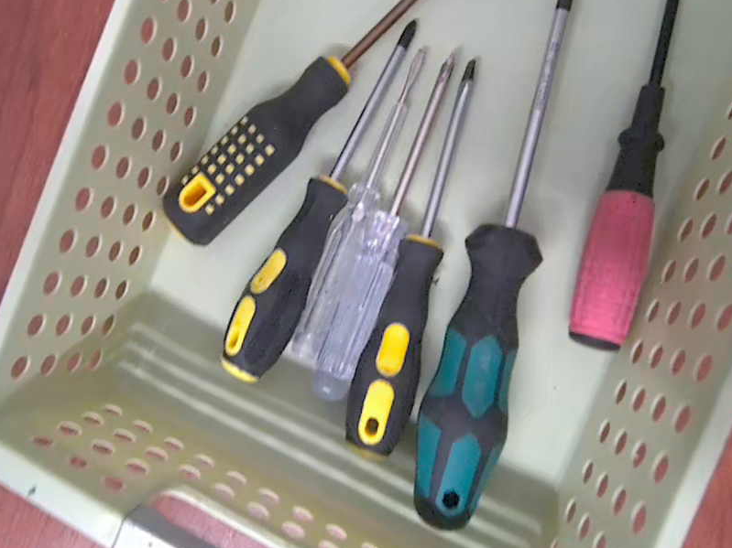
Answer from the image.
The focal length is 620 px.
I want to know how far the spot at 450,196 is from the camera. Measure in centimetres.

26.3

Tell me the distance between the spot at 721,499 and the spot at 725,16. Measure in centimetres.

17.5

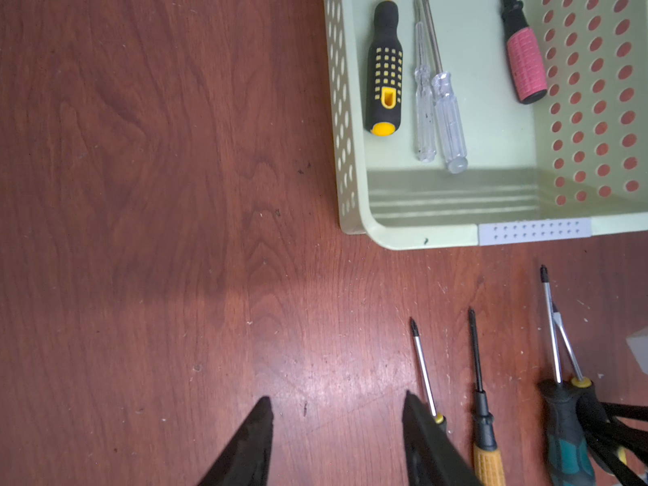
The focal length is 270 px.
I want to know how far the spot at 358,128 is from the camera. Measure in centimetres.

13.4

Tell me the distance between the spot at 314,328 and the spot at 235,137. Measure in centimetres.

14.6

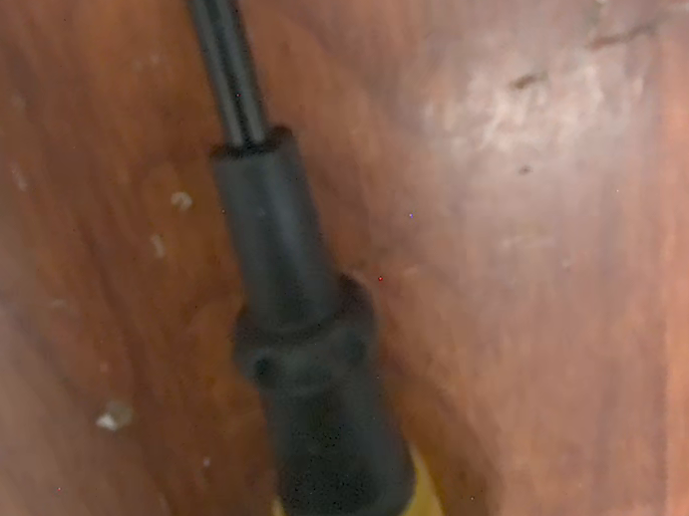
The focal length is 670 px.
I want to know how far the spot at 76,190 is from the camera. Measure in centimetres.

7.2

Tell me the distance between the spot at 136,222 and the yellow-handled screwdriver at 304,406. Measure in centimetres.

2.6

